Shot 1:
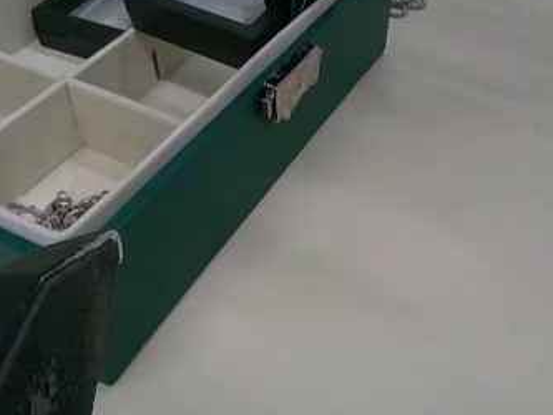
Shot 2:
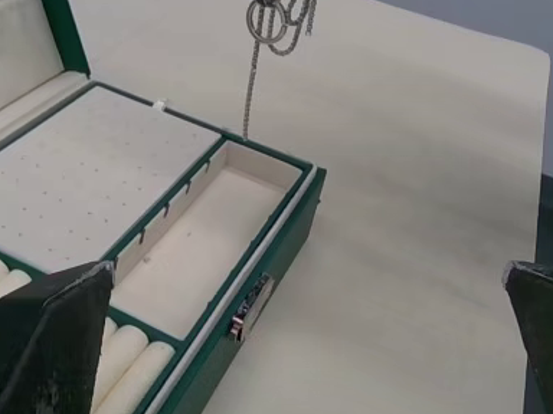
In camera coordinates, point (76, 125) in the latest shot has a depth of 32.8 cm.
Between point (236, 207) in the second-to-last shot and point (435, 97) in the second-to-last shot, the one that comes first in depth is point (236, 207) in the second-to-last shot.
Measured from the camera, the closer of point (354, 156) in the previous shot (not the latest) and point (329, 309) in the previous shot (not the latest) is point (329, 309) in the previous shot (not the latest).
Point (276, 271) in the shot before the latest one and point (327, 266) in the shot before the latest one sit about 1.9 cm from each other.
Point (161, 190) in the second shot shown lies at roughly 29.9 cm from the camera.
